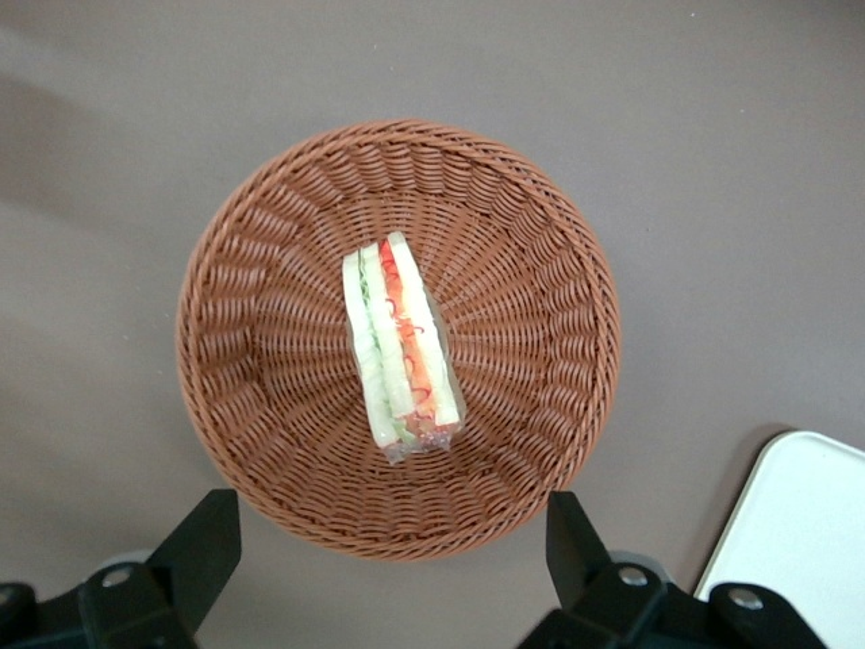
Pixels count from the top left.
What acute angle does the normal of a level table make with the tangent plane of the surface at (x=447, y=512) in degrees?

30

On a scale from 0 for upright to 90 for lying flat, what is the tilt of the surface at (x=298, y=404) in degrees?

85

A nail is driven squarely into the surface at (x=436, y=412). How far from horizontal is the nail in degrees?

67

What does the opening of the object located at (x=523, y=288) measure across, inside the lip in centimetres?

27.2

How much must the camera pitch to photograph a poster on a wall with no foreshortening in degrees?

85

